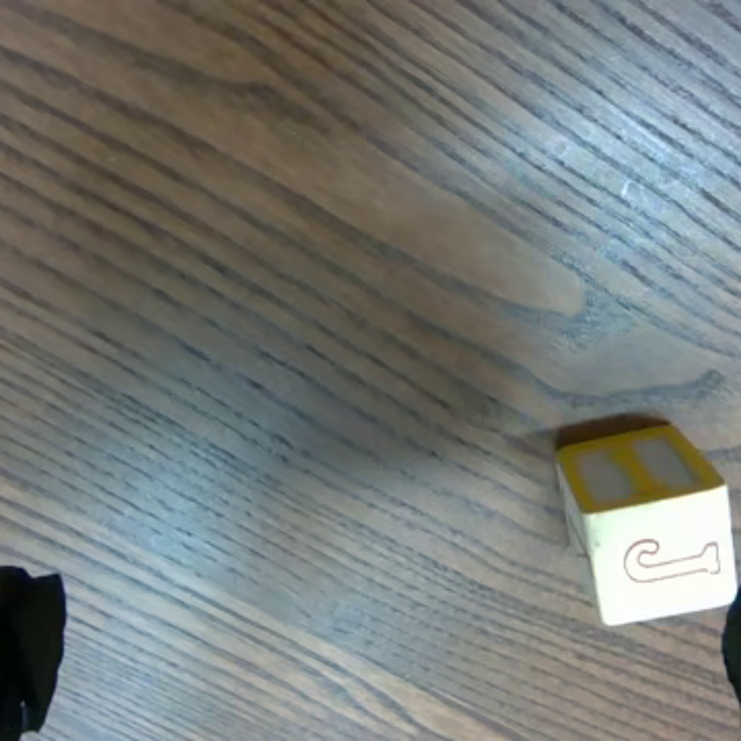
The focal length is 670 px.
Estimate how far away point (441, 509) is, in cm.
17.5
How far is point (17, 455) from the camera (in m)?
0.175
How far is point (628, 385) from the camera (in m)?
0.160
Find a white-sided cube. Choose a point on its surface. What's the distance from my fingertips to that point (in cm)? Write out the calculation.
Where the fingertips would meet: at (362, 608), depth ≈ 9.5 cm
White-sided cube: at (647, 507), depth ≈ 13.7 cm
Ahead = object depth - fingertip depth = 13.7 - 9.5 = 4.2 cm
Right of the fingertips ≈ 5.8 cm
Down from the fingertips ≈ -0.6 cm
Distance = √(ahead² + right² + down²) = √(4.2² + 5.8² + (-0.6)²) = 7.2 cm
